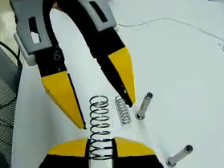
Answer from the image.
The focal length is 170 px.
Prompt: Could you check which is nearer to the camera, the short metal pin @ (144, 105) or the spot at pixel (103, 87)?
(A) the short metal pin @ (144, 105)
(B) the spot at pixel (103, 87)
Response: A

Prompt: From the camera, how far is the spot at pixel (99, 89)?
(A) 7 inches
(B) 12 inches
Response: B

Prompt: Would you say the spot at pixel (91, 60) sits under 7.3 inches away from the camera?
(A) No
(B) Yes
Response: A

